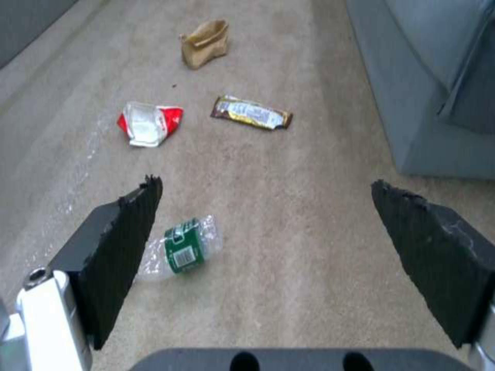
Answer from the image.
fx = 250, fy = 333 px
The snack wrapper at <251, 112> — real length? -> It's 8.2 inches long.
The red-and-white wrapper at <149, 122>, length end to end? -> Estimated 5.7 inches.
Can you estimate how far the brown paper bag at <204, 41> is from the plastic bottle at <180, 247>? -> That's roughly 23.0 inches.
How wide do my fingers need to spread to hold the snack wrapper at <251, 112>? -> My estimate is 2.4 inches.
